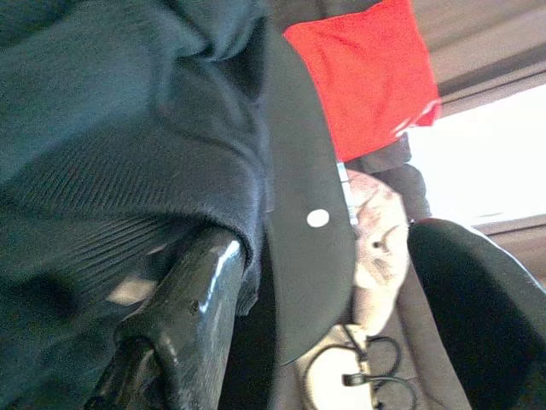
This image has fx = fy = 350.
Q1. Would you say pixel [230, 161] or the garment located at [111, 145] is farther from the camera?
A1. Pixel [230, 161] is more distant.

Q2. Estimate the distance from the camera to pixel [462, 345]. A rough figure will do.
A2. Looks like 78 mm.

Q3. How far is the garment located at [111, 145] away from pixel [230, 161]? A rough figure will do.
A3. They're about 35 mm apart.

Q4. Work out how far pixel [462, 345] is from pixel [220, 96]. A rough figure will do.
A4. Just about 104 mm.

Q5. Which is nearest the camera out of pixel [203, 168] and pixel [392, 165]?
A5. Pretty sure it's pixel [203, 168].

Q6. which one closer to camera, pixel [220, 96] or pixel [327, 60]?
A6. That's pixel [220, 96].

Q7. What's the 3D distance pixel [318, 395] to pixel [203, 168]? A rough figure will do.
A7. Around 889 mm, point to point.

Q8. Need depth of pixel [318, 395] from the camera. A rough figure will do.
A8. 834 mm from the camera.

